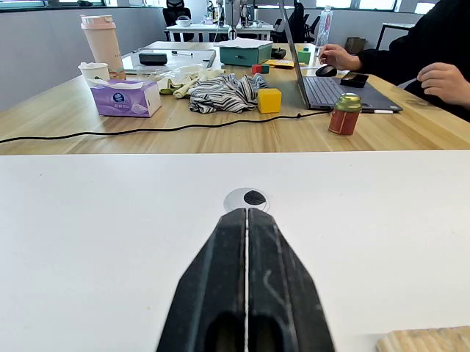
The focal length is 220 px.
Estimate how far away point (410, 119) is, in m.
0.557
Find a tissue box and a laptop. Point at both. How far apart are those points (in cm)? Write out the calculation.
Tissue box: at (118, 98), depth ≈ 52.1 cm
Laptop: at (320, 92), depth ≈ 69.2 cm
Gap in the image plane ≈ 54.1 cm
Depth gap = 69.2 - 52.1 = 17.1 cm
Straight-line distance = sqrt(gap in the image plane^2 + depth gap^2) = sqrt(54.1^2 + 17.1^2) = 56.7 cm
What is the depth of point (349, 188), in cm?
32.4
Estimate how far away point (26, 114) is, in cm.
53.0
